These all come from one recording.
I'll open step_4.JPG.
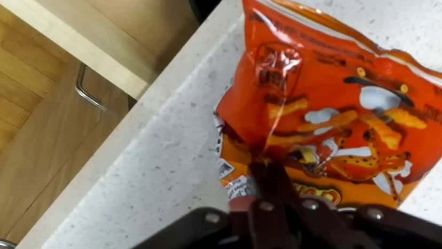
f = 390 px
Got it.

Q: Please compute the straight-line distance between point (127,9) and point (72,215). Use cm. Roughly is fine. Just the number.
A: 17
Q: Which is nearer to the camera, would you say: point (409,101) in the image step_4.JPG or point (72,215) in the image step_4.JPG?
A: point (409,101) in the image step_4.JPG
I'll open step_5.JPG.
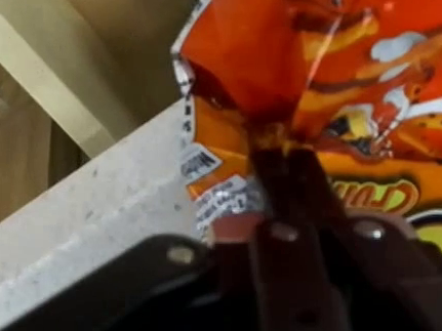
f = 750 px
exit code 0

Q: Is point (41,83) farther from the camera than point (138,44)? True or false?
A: False.
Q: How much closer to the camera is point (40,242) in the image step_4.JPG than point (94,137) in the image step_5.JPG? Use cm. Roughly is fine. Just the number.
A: 8
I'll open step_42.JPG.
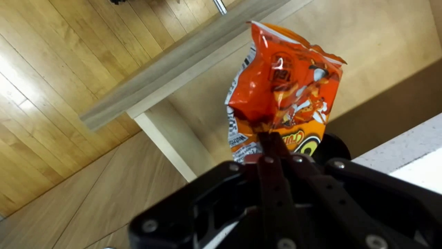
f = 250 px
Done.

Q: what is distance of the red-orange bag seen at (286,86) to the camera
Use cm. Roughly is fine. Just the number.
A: 15
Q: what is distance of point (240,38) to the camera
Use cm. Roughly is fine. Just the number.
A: 22
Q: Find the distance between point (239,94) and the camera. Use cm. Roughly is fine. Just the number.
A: 15
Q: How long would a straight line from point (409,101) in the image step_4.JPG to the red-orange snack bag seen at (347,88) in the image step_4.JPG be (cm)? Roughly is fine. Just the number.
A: 2
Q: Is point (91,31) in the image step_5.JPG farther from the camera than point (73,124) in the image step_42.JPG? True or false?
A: False.
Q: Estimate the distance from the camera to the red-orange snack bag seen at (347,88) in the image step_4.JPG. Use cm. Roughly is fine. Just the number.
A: 15
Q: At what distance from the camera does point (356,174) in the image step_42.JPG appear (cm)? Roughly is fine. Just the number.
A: 11
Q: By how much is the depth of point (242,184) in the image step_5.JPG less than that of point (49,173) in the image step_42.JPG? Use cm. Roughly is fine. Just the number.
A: 102
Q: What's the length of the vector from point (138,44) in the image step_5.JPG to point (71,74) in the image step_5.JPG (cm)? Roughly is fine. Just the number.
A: 7
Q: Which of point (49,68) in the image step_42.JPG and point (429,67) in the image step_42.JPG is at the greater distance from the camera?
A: point (49,68) in the image step_42.JPG
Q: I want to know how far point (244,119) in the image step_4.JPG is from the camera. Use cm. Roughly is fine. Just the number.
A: 15
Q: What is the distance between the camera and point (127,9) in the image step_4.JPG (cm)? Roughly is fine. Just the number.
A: 30
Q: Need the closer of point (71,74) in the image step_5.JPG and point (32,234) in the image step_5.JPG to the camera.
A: point (32,234) in the image step_5.JPG
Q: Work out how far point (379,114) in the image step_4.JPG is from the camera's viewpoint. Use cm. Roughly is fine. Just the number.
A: 15
